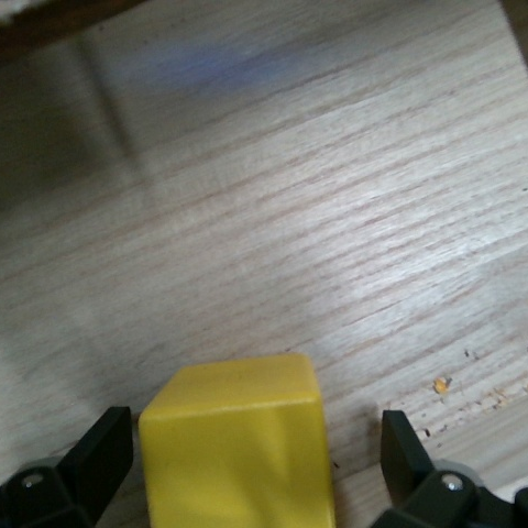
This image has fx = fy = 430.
<question>from the fingertips, is the yellow block seen at (233, 439) under 2.9in away
Options: Yes | No</question>
<answer>Yes</answer>
